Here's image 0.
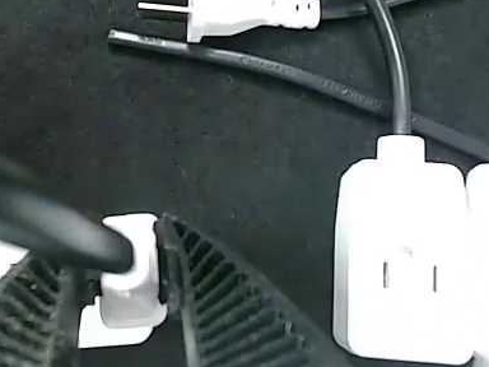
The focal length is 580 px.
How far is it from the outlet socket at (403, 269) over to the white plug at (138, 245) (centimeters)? ~6.5 centimeters
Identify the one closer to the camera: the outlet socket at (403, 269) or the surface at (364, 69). the outlet socket at (403, 269)
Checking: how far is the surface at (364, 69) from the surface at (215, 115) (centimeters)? ~4.6 centimeters
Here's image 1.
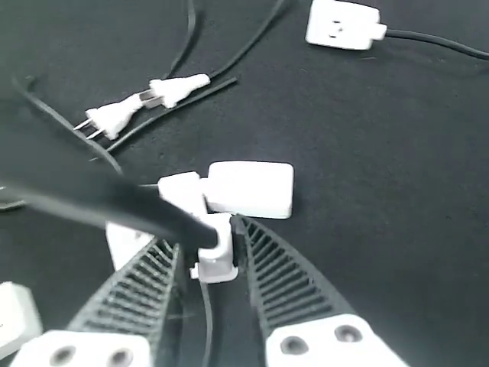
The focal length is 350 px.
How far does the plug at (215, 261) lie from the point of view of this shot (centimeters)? ~12.2 centimeters
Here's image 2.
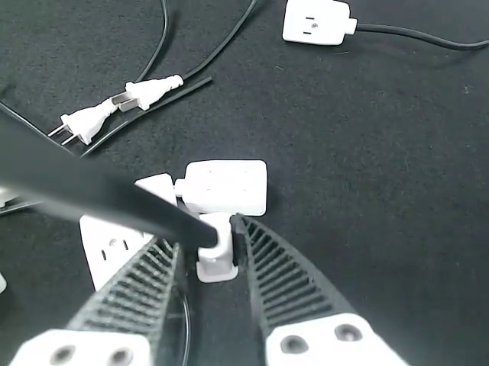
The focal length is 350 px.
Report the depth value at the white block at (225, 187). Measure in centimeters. ~19.9 centimeters
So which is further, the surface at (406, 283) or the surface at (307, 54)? the surface at (307, 54)
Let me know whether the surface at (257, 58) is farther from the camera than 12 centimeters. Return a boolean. true
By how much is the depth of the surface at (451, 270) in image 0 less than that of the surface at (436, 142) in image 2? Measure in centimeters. 9.6 centimeters
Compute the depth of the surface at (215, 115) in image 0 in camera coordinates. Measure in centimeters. ~16.7 centimeters
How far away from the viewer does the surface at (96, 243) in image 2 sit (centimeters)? ~18.2 centimeters
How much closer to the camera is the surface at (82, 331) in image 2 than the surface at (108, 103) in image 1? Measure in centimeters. 17.3 centimeters
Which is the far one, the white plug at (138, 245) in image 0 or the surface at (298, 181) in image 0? the surface at (298, 181) in image 0
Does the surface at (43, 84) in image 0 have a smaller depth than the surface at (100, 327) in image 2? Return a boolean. false
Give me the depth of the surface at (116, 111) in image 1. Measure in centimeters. ~23.7 centimeters
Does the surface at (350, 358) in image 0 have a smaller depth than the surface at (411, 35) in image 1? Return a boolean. true
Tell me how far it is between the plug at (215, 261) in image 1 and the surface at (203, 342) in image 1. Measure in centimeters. ~8.2 centimeters
